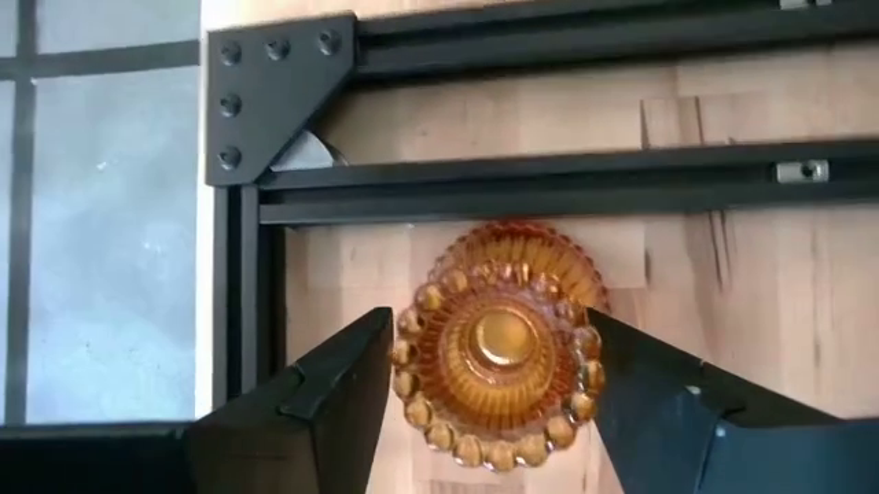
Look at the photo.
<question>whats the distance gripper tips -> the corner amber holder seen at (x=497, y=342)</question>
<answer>1.2 centimeters</answer>
